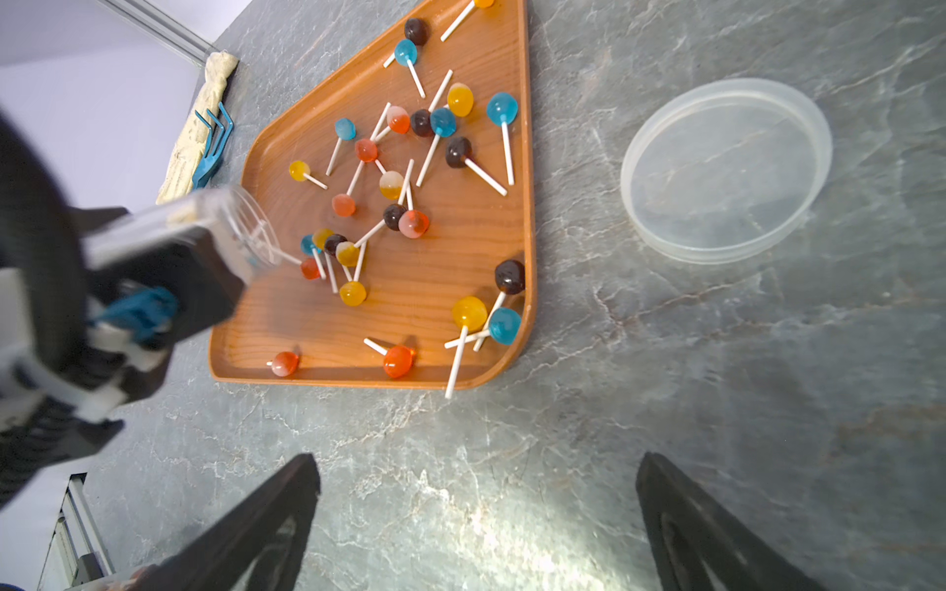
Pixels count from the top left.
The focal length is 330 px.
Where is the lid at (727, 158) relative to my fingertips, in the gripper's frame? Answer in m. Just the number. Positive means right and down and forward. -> 0.085, -0.074, 0.058
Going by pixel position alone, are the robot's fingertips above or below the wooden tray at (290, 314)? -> below
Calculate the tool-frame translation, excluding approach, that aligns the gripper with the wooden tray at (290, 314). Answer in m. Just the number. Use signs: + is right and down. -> -0.139, 0.039
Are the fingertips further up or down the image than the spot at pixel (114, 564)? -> up
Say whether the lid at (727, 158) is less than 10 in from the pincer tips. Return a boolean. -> true
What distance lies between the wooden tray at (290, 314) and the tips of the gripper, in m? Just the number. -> 0.206
